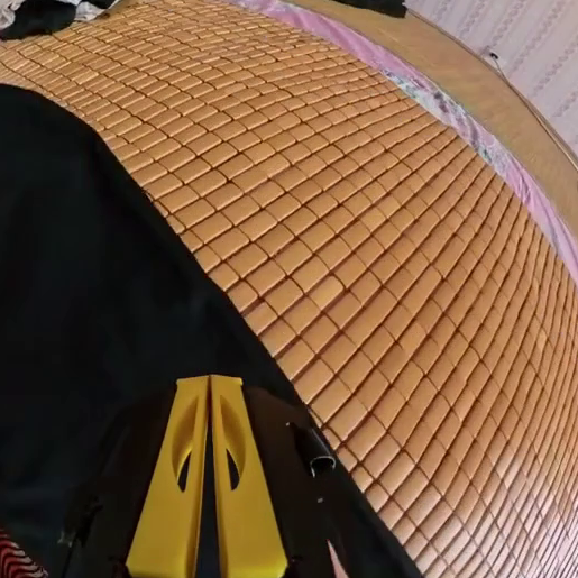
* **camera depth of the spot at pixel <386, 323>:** 32.8 cm
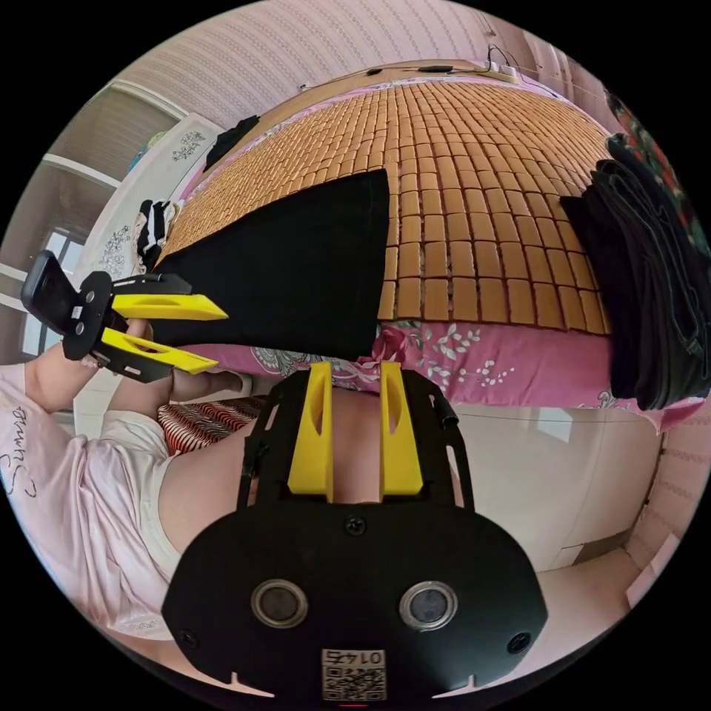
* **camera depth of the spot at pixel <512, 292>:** 16.6 cm
